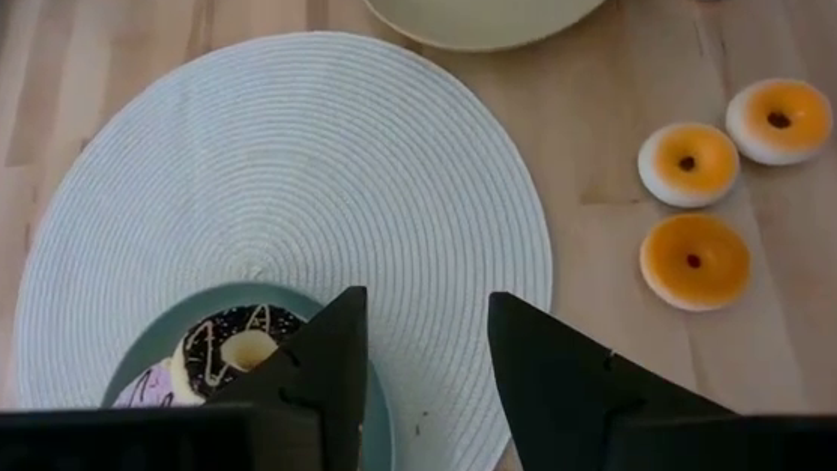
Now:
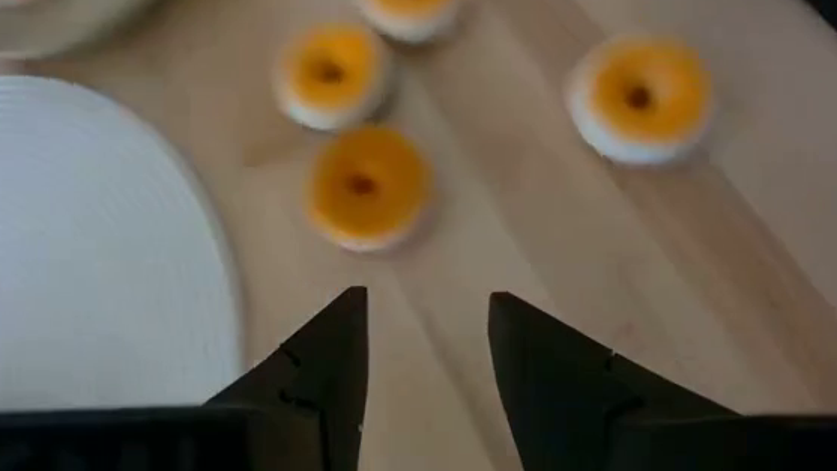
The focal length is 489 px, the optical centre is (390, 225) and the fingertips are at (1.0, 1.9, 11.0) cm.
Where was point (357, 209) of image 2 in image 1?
[681, 275]
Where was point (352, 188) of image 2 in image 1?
[684, 259]
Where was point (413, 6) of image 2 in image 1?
[775, 138]
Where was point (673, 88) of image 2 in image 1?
out of view
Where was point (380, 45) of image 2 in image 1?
[736, 157]
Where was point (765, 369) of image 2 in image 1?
out of view
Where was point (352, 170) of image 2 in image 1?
[690, 247]
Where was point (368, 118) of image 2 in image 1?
[703, 207]
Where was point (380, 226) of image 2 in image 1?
[695, 294]
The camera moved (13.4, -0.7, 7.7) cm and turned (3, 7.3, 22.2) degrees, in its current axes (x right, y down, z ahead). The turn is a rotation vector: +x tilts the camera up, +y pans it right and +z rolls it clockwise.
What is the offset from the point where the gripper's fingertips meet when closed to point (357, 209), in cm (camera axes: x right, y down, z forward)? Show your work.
Match in image 1: (681, 275)
Lens distortion: small
Corrected for the turn = (681, 275) rotated by (-3, -7.3, -22.2) degrees = (606, 201)
Parallax in x = 606 − 357 = 249 px
Pixels from centre = 606 − 390 = 216 px
Depth = (focal length × move right − pixels from centre × move ahead) / parallax = (489 × 13.4 − 216 × 7.7) / 249 = (6552.6 − 1663.2) / 249 = 4889.4 / 249 = 19.6 cm
Right of the camera = (x − centre x) × depth / focal length = (357 − 390) × 19.6 / 489 = -1.3 cm
Down from the camera = (y − centre y) × depth / focal length = (209 − 225) × 19.6 / 489 = -0.6 cm
Offset = (right, down, depth) − fingertips = (-1.3, -0.6, 19.6) − (1.0, 1.9, 11.0) = (-2.3, -2.5, 8.6) cm
Between the fingers? no
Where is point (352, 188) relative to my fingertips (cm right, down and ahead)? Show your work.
Match in image 1: (684, 259)
Lens distortion: small
Corrected for the turn = (684, 259) rotated by (-3, -7.3, -22.2) degrees = (602, 186)
Parallax in x = 602 − 352 = 250 px
Pixels from centre = 602 − 390 = 212 px
Depth = (focal length × move right − pixels from centre × move ahead) / parallax = (489 × 13.4 − 212 × 7.7) / 250 = (6552.6 − 1632.4) / 250 = 4920.2 / 250 = 19.7 cm
Right of the camera = (x − centre x) × depth / focal length = (352 − 390) × 19.7 / 489 = -1.5 cm
Down from the camera = (y − centre y) × depth / focal length = (188 − 225) × 19.7 / 489 = -1.5 cm
Offset = (right, down, depth) − fingertips = (-1.5, -1.5, 19.7) − (1.0, 1.9, 11.0) = (-2.5, -3.4, 8.7) cm
Between the fingers? no
